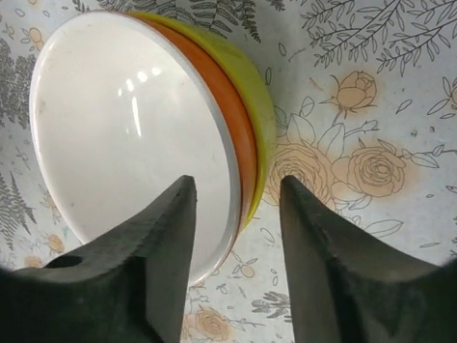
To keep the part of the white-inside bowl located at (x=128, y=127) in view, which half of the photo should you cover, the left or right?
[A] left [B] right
[B] right
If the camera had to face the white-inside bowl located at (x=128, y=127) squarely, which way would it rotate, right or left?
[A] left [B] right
[A] left
